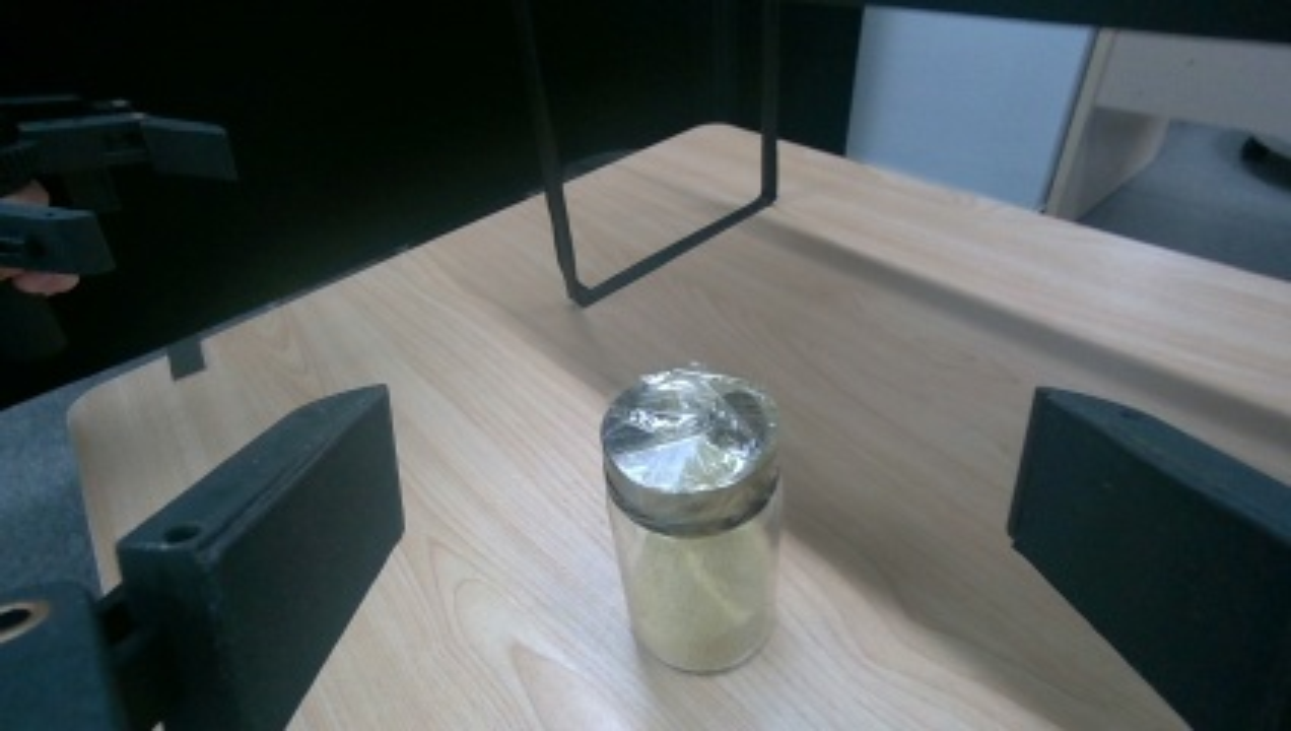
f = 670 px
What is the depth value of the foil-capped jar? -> Somewhere near 239 mm.
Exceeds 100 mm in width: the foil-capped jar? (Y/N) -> N
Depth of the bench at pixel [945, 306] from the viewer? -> About 491 mm.
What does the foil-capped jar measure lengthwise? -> 136 mm end to end.
